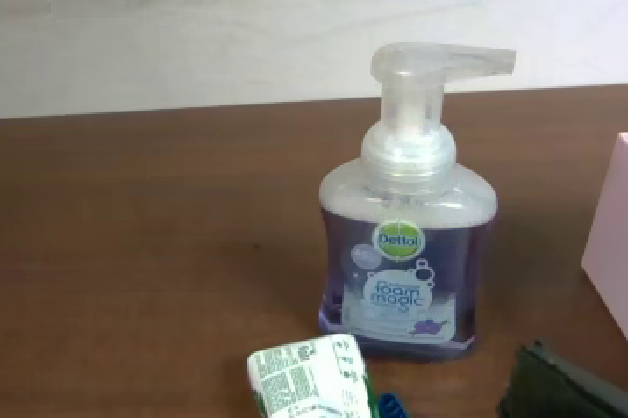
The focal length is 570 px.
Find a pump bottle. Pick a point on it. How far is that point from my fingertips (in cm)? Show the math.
Where the fingertips would meet: at (229, 378), depth ≈ 9.5 cm
Pump bottle: at (411, 208), depth ≈ 25.5 cm
Forward = object depth − fingertip depth = 25.5 − 9.5 = 16.0 cm
Right of the fingertips ≈ 8.0 cm
Down from the fingertips ≈ -2.0 cm
Distance = √(forward² + right² + down²) = √(16.0² + 8.0² + (-2.0)²) = 18.0 cm
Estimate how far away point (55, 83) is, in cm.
64.0
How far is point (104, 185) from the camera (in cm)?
50.3
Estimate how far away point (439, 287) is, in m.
0.274
